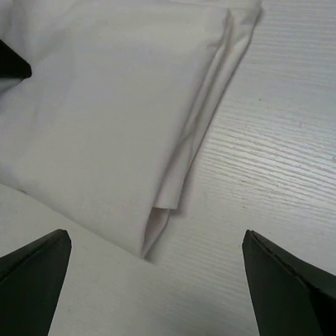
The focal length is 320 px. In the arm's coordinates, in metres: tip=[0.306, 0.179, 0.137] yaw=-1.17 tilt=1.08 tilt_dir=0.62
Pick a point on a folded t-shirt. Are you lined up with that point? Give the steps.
Folded t-shirt: at (95, 116)
Where the gripper would land if lowered vertically: (218, 244)
Offset right in the picture: about -0.120 m
Offset up in the picture: about 0.127 m
Picture right, in the arm's axes = (cos(yaw), sin(yaw)) = (cos(-1.17), sin(-1.17)) = (0.390, -0.921)
Picture up, in the arm's axes = (-sin(yaw), cos(yaw)) = (0.921, 0.390)
Move = offset right * picture right + offset up * picture up = -0.120 * (0.390, -0.921) + 0.127 * (0.921, 0.390) = (0.070, 0.160) m
Goal = tip + move = (0.306, 0.179) + (0.070, 0.160) = (0.376, 0.339) m
Distance to move = sqrt(0.070^2 + 0.160^2) = 0.175 m
Lined up (within 0.02 m)? 0.175 >= 0.02, so no
